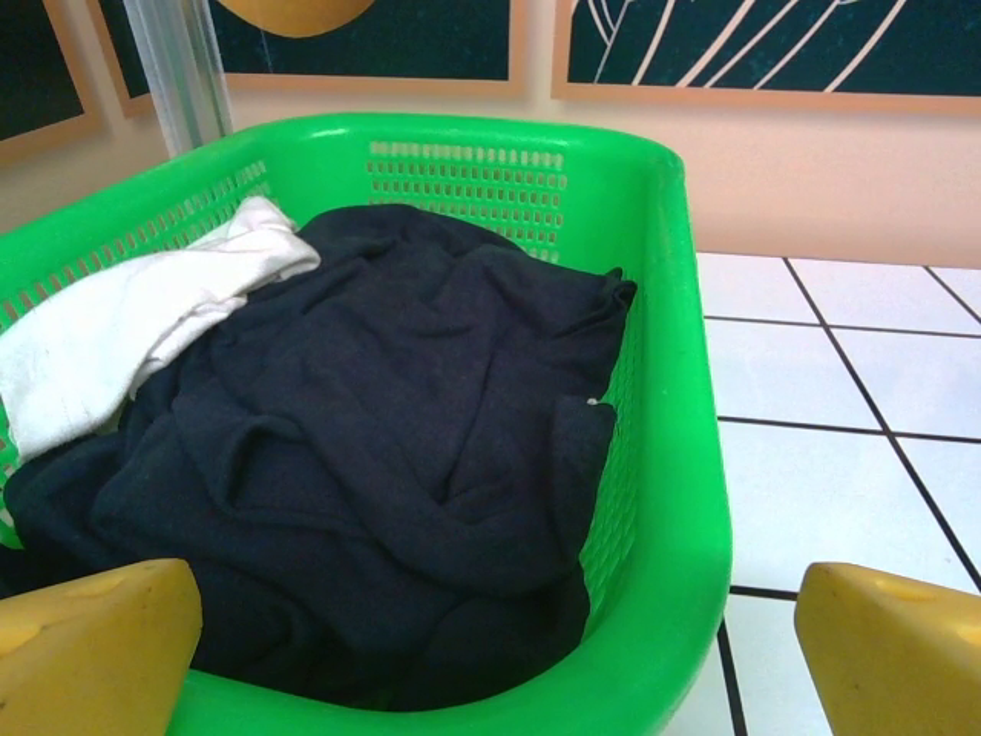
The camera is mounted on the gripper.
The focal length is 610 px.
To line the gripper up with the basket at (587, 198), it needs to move 0.057 m to the right.
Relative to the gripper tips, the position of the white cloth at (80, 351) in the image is higher.
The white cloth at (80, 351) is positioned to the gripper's left.
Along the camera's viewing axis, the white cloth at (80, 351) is 0.221 m out.
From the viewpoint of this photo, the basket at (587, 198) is 0.363 m away.
